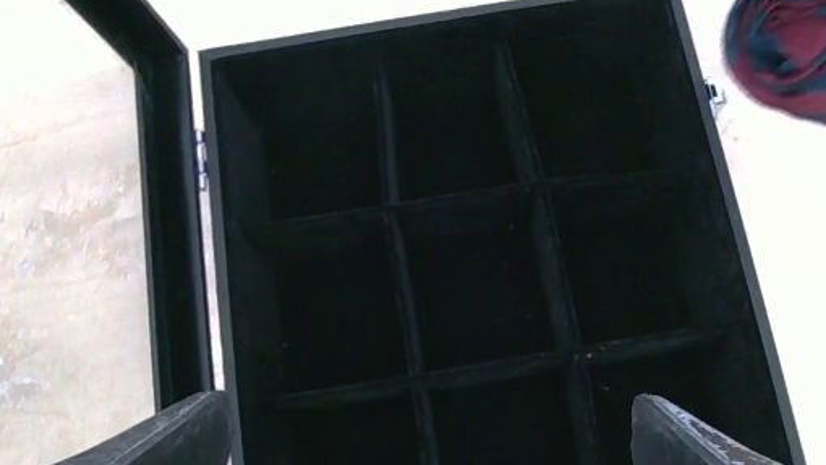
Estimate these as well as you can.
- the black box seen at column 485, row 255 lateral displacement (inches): right by 0.8
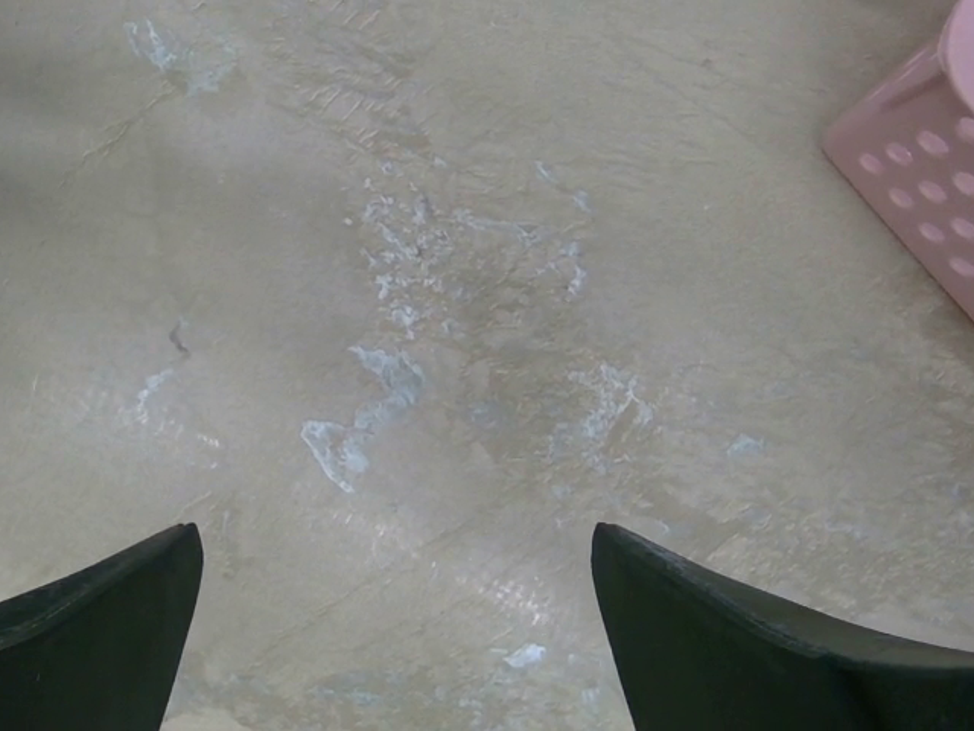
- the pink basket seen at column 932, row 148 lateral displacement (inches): right by 5.9
